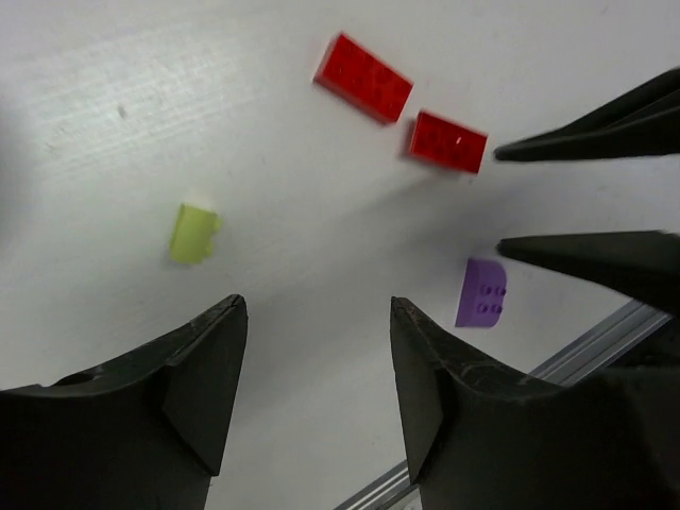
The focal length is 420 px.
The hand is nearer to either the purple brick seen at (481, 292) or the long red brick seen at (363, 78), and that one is the long red brick.
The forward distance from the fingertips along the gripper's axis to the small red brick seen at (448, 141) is 7.4 inches.
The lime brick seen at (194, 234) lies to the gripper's left.
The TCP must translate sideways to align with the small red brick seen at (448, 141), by 3.6 inches right.
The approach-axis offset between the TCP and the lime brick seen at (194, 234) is 3.1 inches.
